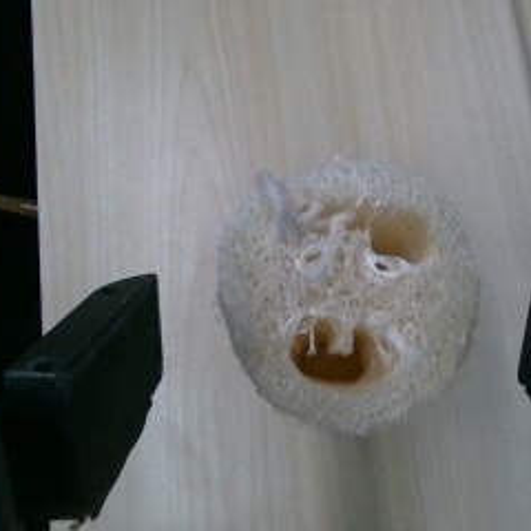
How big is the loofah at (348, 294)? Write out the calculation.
Physical size ≈ 5.7 cm
Edge pixels: (325, 169), (373, 427)
Size in pixels = √((373 − 325)² + (427 − 169)²) = 262 px
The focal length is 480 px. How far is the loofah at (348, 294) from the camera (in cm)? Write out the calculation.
Depth = focal length × physical size ÷ size in pixels = 480 × 5.7 ÷ 262 = 10.4 cm
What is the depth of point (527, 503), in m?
0.170
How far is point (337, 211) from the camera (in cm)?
10.5
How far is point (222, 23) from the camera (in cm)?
20.9
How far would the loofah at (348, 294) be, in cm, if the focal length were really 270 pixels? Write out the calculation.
Depth = focal length × physical size ÷ size in pixels = 270 × 5.7 ÷ 262 = 5.9 cm
